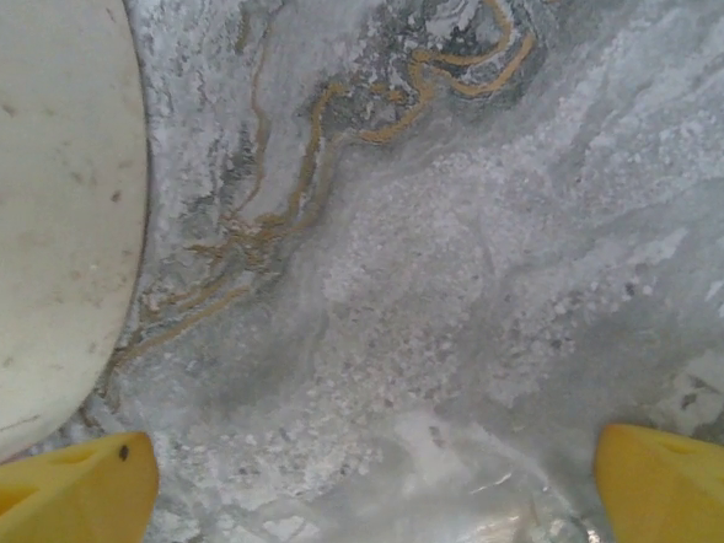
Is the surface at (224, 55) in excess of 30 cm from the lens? no
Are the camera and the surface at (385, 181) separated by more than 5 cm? yes
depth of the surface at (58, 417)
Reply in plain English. In camera coordinates, the surface at (58, 417) has a depth of 14.0 cm.
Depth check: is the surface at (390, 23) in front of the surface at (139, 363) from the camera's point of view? yes
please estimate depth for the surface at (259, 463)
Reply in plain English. The distance from the camera to the surface at (259, 463) is 12.7 cm.
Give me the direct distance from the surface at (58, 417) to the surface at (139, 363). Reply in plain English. The Euclidean distance from the surface at (58, 417) to the surface at (139, 363) measures 2.9 cm.
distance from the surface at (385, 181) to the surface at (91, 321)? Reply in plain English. The distance from the surface at (385, 181) to the surface at (91, 321) is 8.3 cm.
